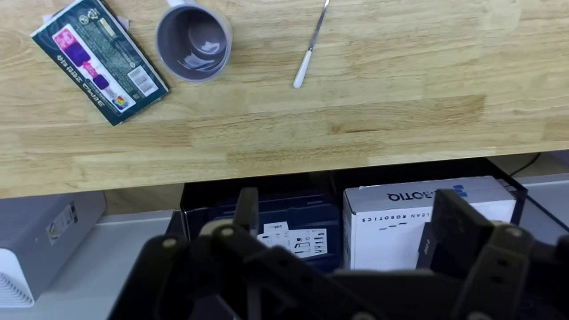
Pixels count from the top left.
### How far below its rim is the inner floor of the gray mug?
121 millimeters.

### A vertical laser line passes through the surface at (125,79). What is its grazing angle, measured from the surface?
83°.

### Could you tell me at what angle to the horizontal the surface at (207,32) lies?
2°.

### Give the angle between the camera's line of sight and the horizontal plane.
63°.

